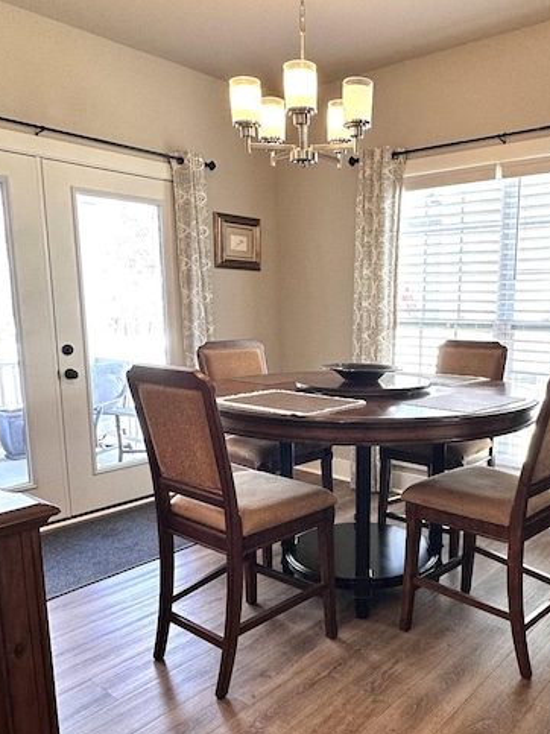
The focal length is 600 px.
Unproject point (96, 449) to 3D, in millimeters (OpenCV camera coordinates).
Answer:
(-1040, 507, 3733)

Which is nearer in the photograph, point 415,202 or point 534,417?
point 534,417

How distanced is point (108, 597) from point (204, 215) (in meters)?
2.43

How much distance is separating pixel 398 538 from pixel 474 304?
61.1 inches

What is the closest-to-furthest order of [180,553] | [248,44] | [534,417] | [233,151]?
[534,417], [180,553], [248,44], [233,151]

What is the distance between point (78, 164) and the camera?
11.8ft

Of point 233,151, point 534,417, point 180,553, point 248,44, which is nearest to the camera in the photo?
point 534,417

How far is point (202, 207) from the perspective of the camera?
4019mm

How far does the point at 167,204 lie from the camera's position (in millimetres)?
3987

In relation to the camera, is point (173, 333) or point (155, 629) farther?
point (173, 333)

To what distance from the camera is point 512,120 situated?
3329 millimetres

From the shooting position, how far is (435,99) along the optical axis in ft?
12.0

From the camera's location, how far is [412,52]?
12.1 feet

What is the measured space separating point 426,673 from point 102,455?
2470 millimetres

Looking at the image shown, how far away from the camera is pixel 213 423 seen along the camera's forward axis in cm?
174

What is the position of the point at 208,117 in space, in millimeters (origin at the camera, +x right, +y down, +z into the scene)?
(-400, -1614, 4194)

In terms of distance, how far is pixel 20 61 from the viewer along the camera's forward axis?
3390 millimetres

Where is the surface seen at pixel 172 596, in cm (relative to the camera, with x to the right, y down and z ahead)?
(-34, 79, 206)

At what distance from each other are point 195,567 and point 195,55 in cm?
298

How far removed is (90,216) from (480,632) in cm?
301

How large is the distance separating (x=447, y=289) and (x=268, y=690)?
2.62 m

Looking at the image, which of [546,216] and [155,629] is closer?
[155,629]

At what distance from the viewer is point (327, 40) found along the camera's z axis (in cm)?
358
